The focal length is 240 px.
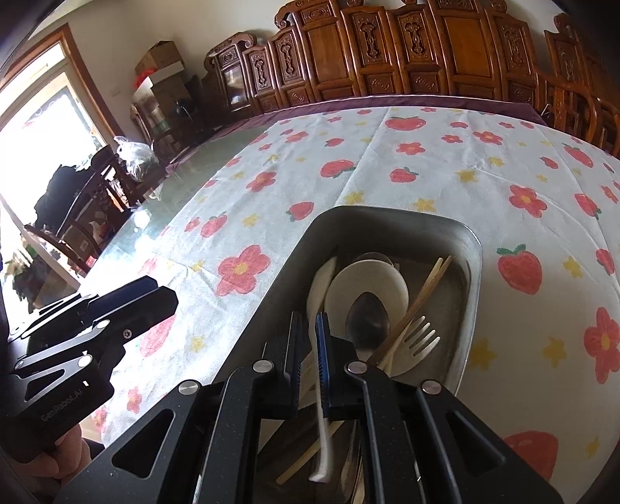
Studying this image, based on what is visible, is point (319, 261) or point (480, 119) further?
point (480, 119)

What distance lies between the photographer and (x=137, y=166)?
1.28 metres

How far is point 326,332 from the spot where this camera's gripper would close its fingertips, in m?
0.03

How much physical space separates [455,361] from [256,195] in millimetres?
330

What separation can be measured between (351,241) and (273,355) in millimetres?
126

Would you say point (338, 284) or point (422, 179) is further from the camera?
point (422, 179)

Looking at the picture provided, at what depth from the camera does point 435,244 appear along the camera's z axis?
156 mm

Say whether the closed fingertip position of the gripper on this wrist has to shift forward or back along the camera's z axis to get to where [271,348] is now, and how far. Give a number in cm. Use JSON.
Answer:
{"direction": "back", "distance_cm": 3.5}

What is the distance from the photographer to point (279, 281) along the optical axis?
6.10 inches

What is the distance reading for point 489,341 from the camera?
0.13 meters

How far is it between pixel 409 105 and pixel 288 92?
760 mm

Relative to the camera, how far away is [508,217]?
178 millimetres

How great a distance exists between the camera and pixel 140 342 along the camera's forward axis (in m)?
0.24

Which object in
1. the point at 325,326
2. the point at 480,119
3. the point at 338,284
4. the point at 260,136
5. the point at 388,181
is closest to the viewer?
the point at 325,326

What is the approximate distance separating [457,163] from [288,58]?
4.204 ft

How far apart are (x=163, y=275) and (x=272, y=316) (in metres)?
0.24

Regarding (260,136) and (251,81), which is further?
(251,81)

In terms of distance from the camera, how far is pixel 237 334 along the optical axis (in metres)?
0.20

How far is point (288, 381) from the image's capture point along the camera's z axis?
76 mm

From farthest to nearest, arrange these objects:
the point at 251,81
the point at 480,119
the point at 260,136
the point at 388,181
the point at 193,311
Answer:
the point at 251,81, the point at 260,136, the point at 480,119, the point at 388,181, the point at 193,311

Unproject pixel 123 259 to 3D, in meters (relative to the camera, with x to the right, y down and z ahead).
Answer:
(-0.412, -0.004, 0.413)

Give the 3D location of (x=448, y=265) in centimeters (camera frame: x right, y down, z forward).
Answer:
(10.7, 0.3, 16.1)

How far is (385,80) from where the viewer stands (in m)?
0.85

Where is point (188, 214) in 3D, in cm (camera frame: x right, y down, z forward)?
(-22.4, -8.8, 40.1)

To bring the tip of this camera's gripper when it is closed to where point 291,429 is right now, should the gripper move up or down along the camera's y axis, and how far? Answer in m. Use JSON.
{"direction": "down", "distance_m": 0.075}

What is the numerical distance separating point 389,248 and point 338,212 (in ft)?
0.16

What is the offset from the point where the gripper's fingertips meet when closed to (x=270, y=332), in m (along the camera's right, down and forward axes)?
(-0.027, 0.011, 0.024)
